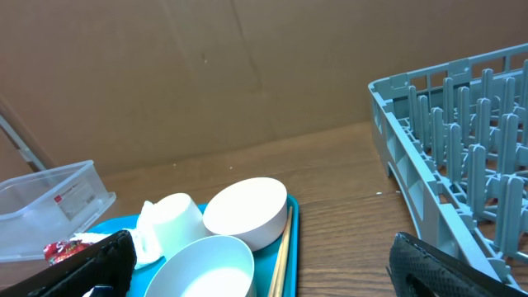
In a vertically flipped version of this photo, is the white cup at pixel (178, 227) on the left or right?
Left.
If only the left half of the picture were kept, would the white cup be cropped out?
No.
